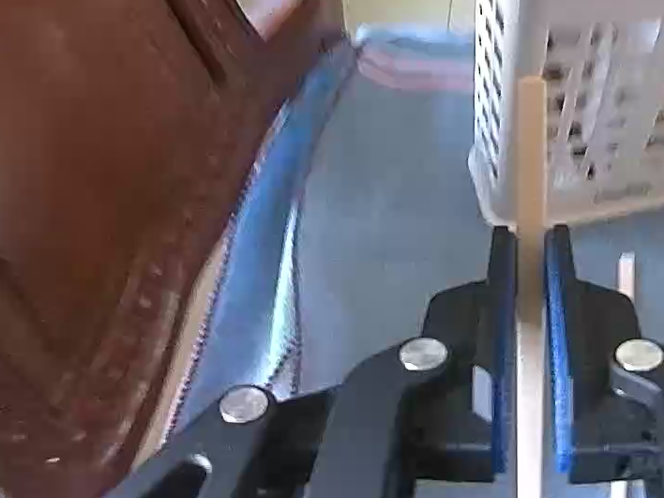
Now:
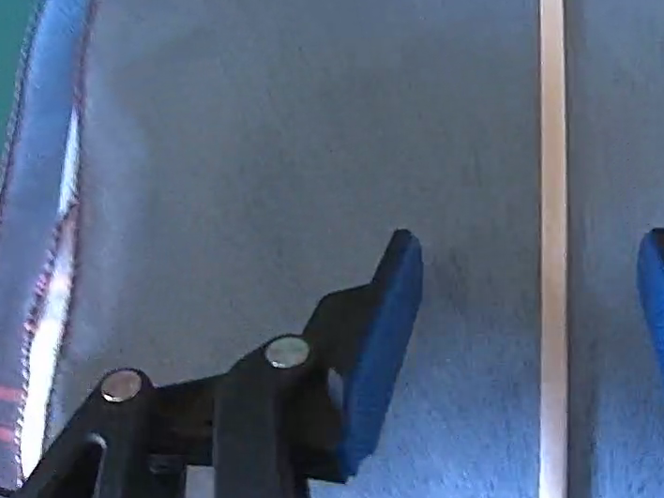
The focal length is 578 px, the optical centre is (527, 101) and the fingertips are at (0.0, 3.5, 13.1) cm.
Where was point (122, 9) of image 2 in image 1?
[323, 210]
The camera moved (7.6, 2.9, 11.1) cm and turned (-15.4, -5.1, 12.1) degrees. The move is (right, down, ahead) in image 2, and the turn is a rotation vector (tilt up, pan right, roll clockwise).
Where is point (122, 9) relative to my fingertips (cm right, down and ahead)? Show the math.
Same point in image 1: (323, 210)
Lens distortion: too large to triangulate
Depth by eye ≈ 17.1 cm
Right of the camera ≈ -14.8 cm
Down from the camera ≈ -3.3 cm
Offset = (right, down, depth) − fingertips = (-14.8, -3.3, 17.1) − (0.0, 3.5, 13.1) = (-14.8, -6.8, 4.0) cm
Would closing now pinch that exact spot? no
